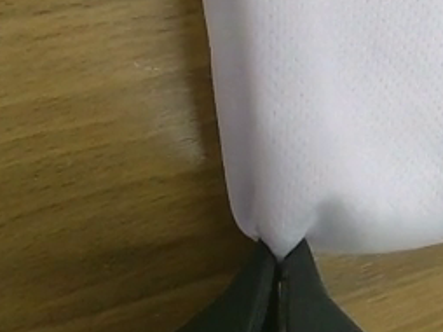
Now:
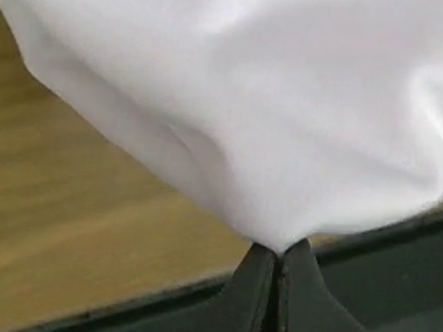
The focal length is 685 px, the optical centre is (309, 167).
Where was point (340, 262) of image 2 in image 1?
out of view
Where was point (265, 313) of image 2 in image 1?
on the gripper
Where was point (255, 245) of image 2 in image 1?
on the gripper
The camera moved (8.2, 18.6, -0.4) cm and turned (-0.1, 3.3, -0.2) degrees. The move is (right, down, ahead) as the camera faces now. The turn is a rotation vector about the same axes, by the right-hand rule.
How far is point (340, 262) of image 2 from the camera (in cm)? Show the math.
Match in image 1: out of view, so can't triangulate
Depth by eye ≈ 29.0 cm
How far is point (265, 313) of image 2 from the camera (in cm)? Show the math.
Match in image 1: it moves with the camera, so can't triangulate
Depth by eye ≈ 10.1 cm
